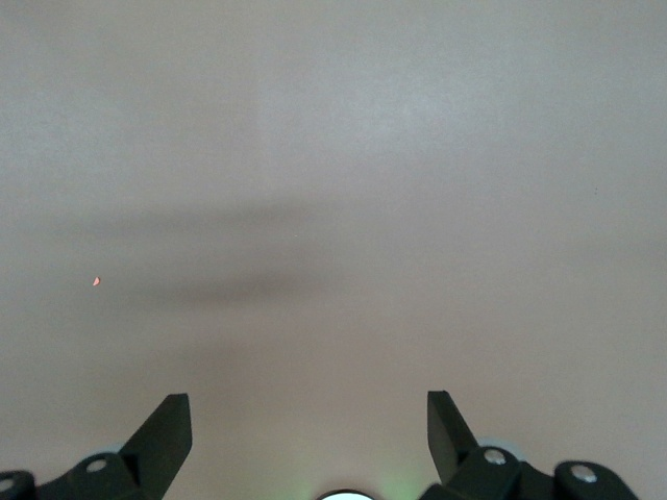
Estimate depth: point (373,348). Reply in plain English.
From the viewpoint of this photo, point (373,348) is 62.9 centimetres away.
Which is closest to the camera between point (315,334) and point (291,34)? Reply in plain English.
Of point (291,34) and point (315,334), the one nearer the lens is point (291,34).
camera distance: point (303,120) less than point (7,379)? Return a boolean.
true
Camera distance of point (98,404)? Reply in plain English.
The photo places point (98,404) at a depth of 64.6 centimetres.
